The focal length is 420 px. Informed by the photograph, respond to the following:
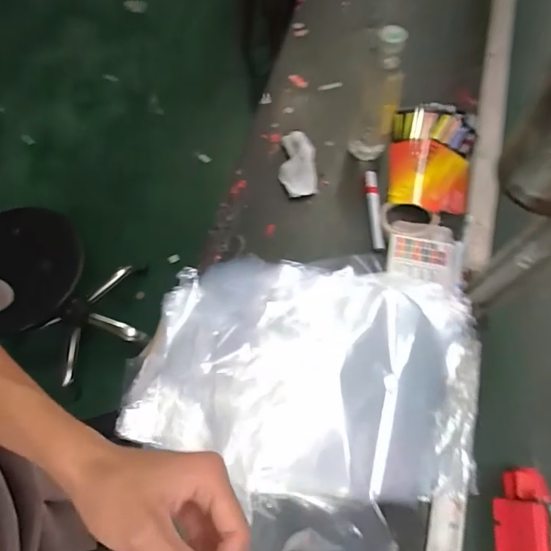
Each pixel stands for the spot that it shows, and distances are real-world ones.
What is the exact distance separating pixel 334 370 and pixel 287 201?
0.988 ft

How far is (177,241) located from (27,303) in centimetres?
107.2

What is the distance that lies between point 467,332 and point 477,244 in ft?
0.535

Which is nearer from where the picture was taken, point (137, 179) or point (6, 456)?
point (6, 456)

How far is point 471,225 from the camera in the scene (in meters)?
0.671

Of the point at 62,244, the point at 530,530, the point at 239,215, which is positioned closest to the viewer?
the point at 530,530

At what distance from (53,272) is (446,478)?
910 millimetres

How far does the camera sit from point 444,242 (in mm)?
643

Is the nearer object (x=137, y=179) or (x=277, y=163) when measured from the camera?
(x=277, y=163)

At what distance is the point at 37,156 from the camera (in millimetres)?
1836

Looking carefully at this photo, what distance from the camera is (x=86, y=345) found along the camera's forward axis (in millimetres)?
1299

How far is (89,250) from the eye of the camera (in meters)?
1.929

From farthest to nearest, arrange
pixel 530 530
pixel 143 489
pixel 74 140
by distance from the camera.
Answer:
pixel 74 140 → pixel 530 530 → pixel 143 489

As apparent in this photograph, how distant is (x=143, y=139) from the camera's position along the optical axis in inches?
75.67

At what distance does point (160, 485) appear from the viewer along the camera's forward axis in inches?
9.73

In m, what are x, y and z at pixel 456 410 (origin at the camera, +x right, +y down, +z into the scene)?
(0.244, 0.181, 0.568)

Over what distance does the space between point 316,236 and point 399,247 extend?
0.429ft

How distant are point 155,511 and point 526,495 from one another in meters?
0.481

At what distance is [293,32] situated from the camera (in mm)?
870

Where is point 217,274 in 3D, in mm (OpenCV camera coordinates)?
(-86, -1, 627)

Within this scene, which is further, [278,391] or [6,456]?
[278,391]

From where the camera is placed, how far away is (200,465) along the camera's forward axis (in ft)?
0.850

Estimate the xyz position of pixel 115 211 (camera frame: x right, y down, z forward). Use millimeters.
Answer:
(-740, -297, 1954)
